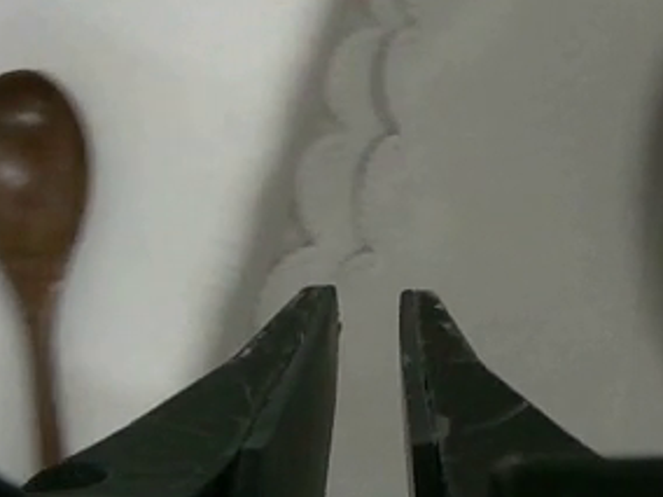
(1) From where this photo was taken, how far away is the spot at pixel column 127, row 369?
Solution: 0.253 meters
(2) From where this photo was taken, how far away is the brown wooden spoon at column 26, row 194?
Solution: 0.241 meters
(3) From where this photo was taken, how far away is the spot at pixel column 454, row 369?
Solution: 0.106 meters
